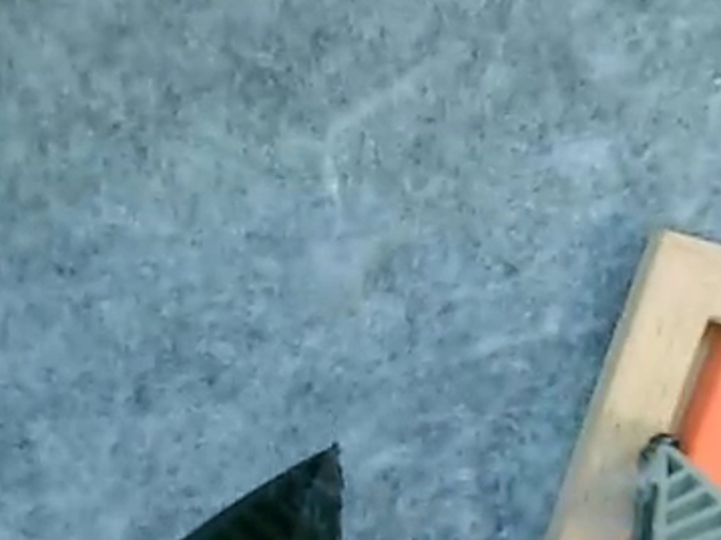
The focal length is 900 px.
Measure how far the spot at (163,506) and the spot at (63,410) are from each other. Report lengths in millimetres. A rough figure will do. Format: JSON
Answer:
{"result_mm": 21}
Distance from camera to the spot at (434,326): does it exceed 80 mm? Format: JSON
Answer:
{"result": true}
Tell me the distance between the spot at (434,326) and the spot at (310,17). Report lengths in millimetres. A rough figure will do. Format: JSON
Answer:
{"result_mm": 46}
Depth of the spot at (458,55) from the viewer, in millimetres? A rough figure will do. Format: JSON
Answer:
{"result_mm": 127}
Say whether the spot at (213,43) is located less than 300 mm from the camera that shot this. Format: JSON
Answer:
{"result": true}
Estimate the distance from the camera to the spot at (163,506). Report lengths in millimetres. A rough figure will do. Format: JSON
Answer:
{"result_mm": 137}
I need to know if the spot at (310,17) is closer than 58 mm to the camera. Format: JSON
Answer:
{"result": false}
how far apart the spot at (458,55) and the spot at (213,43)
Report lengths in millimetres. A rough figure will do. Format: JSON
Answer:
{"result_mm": 34}
